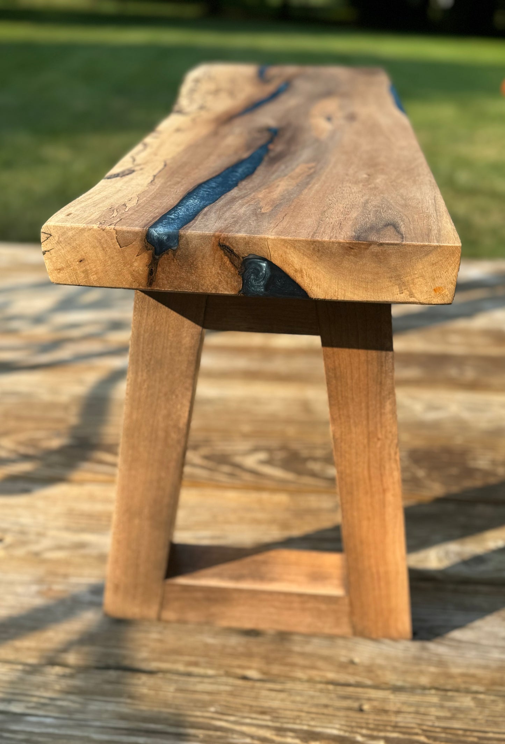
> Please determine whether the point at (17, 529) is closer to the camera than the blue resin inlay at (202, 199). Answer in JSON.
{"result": false}
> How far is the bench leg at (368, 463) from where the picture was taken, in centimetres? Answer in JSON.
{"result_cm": 119.0}
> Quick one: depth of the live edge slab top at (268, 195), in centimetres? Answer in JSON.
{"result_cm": 109.3}
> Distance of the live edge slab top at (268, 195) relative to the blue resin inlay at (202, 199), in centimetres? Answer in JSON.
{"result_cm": 6.5}
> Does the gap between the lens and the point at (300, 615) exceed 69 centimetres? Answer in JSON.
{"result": true}
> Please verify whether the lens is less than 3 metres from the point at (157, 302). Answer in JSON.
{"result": true}
